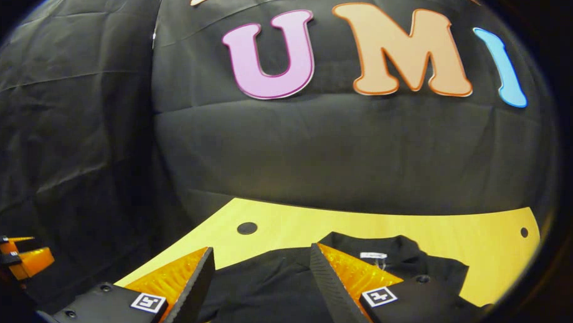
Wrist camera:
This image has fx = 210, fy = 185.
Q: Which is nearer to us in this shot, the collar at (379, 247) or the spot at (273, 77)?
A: collar at (379, 247)
